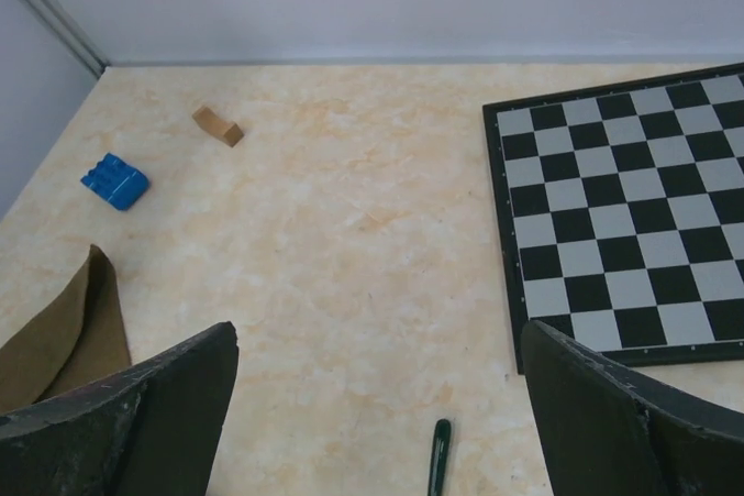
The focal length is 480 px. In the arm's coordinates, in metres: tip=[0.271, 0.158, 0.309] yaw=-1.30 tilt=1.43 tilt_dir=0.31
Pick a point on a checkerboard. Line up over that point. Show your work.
Checkerboard: pixel (674, 178)
Spot straight below the gripper: (464, 474)
Gap right in the picture ≈ 0.224 m
Gap up in the picture ≈ 0.250 m
Picture right, in the arm's axes = (cos(yaw), sin(yaw)) = (cos(-1.30), sin(-1.30)) = (0.267, -0.964)
Picture up, in the arm's axes = (-sin(yaw), cos(yaw)) = (0.964, 0.267)
Move = gap right * picture right + gap up * picture up = 0.224 * (0.267, -0.964) + 0.250 * (0.964, 0.267) = (0.301, -0.149) m
Goal = tip + move = (0.271, 0.158) + (0.301, -0.149) = (0.572, 0.009) m
Distance to move = sqrt(0.301^2 + (-0.149)^2) = 0.336 m
Lined up to begin with (within 0.02 m)? 0.336 >= 0.02, so no
